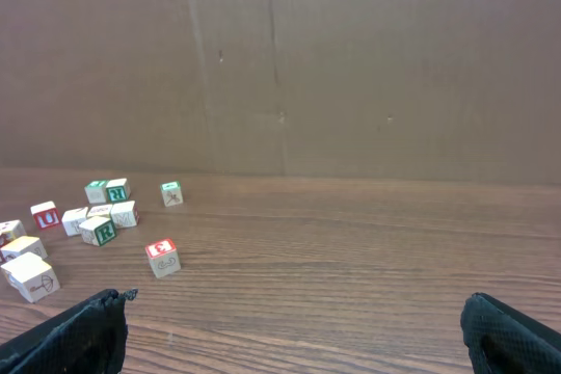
The pale wooden cube at (29, 273) is at a depth of 15 inches.
In this image, the pale wooden cube at (29, 273) sits on the gripper's left.
